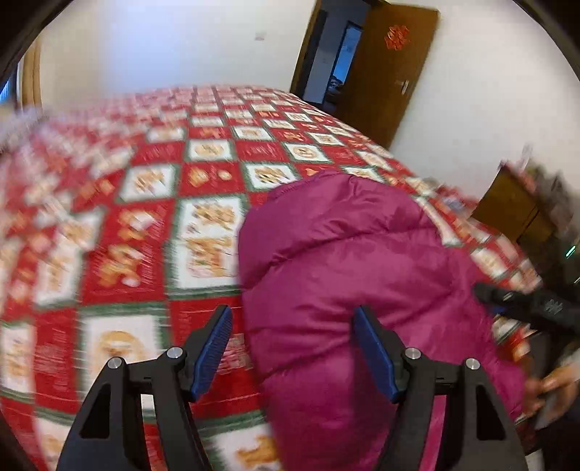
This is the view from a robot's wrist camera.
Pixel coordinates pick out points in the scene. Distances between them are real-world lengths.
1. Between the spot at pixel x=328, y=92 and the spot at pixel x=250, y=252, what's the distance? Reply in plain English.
Just about 169.8 in.
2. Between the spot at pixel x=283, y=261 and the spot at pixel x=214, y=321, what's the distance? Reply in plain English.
Just about 2.7 in.
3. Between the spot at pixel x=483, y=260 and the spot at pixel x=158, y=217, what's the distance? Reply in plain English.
Just about 21.7 in.
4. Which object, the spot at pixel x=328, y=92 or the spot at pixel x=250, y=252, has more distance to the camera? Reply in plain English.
The spot at pixel x=328, y=92 is further away.
